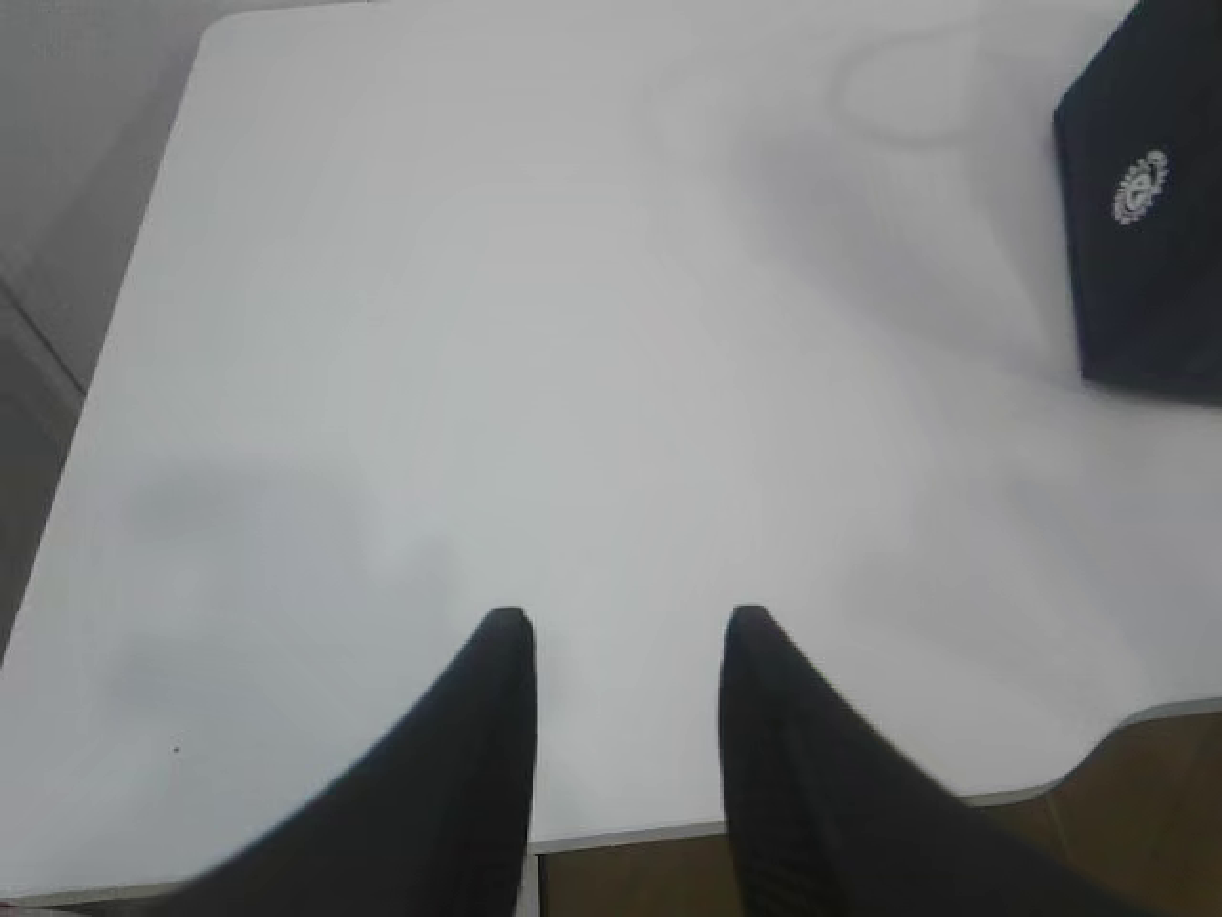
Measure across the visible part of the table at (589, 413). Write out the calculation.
Actual size ≈ 50.3 cm
Endpoints: (68, 464), (1073, 367)
Size in the image = √((1073 - 68)² + (464 - 367)²) = 1010 px
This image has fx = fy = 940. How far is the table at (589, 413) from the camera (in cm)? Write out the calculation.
Distance from the camera = focal length · actual size / size in the image = 940 · 50.3 / 1010 = 46.8 cm
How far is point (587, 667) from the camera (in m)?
0.391
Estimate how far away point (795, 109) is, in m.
0.629
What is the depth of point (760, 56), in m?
0.669
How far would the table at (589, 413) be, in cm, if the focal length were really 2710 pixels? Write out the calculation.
Distance from the camera = focal length · actual size / size in the image = 2710 · 50.3 / 1010 = 135.0 cm
